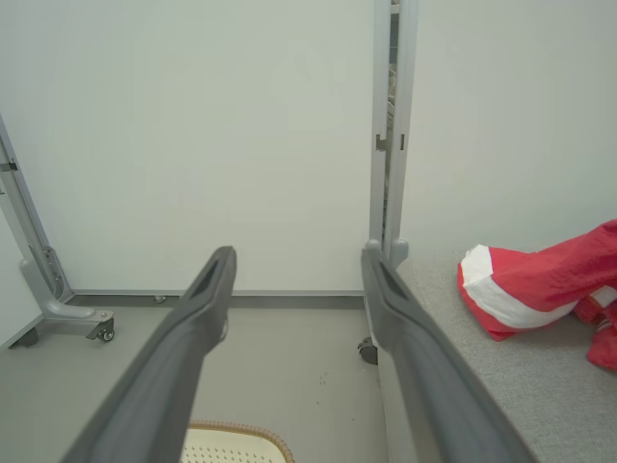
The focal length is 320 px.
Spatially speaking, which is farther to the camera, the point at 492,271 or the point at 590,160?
the point at 590,160

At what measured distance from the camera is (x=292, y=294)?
2.972 feet

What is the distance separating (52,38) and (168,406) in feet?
3.153

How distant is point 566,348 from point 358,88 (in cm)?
58.8

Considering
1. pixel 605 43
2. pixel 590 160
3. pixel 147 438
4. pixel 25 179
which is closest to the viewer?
pixel 147 438

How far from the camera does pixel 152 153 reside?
0.766 m

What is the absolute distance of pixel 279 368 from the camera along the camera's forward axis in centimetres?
74.5

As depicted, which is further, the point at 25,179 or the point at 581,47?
the point at 25,179

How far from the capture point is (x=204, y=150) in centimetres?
75.9

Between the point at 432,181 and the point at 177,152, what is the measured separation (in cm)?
62.2

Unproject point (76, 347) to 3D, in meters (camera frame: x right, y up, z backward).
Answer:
(-0.649, -0.326, -0.824)

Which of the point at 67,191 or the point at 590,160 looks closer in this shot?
the point at 590,160

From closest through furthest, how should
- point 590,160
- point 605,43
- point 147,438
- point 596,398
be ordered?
point 147,438
point 596,398
point 605,43
point 590,160

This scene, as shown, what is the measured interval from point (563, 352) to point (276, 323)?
690mm

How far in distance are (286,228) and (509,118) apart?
0.560m

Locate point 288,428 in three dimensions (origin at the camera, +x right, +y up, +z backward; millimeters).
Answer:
(-39, -385, -610)

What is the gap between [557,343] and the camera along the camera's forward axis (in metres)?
0.317

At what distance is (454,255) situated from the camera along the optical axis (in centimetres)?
50.8

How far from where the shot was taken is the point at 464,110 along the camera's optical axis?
695 millimetres

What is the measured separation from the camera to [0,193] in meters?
0.705

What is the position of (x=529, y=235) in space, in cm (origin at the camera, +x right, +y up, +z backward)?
(53.5, -1.0, -79.1)

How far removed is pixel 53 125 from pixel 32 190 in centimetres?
21.3

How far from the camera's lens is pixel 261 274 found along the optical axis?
34.88 inches
